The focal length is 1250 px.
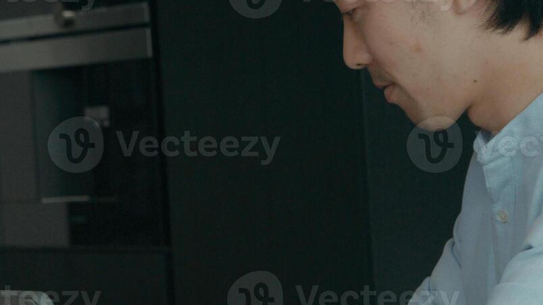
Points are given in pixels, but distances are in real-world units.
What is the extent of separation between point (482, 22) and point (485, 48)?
28mm

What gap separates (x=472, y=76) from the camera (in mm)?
1306

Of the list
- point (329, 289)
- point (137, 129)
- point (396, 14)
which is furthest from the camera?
point (137, 129)

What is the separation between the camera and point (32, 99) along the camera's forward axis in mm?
3069

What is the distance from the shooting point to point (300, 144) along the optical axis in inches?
97.8

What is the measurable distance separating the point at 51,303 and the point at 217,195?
1.68 meters

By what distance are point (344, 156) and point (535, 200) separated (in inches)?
46.2

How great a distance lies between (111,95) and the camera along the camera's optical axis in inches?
114

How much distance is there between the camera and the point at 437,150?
2373 mm

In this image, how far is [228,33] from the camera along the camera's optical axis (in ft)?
8.57

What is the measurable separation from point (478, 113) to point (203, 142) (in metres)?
1.38

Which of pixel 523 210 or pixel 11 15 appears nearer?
pixel 523 210

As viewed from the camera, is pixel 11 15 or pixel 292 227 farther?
pixel 11 15

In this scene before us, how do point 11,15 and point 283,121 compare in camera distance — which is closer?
point 283,121

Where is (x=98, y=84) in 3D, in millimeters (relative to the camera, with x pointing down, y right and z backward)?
(-156, -394, -2935)

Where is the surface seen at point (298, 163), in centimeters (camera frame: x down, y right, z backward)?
(2, 5, -250)

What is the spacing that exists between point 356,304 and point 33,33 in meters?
1.15

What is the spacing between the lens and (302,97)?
2.47m

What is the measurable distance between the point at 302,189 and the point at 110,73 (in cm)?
65

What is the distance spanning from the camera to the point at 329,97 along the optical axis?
2422mm

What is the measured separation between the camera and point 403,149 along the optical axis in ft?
7.78

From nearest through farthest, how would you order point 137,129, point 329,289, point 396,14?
point 396,14, point 329,289, point 137,129

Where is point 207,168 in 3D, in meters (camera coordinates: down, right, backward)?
(0.03, -0.13, -2.68)
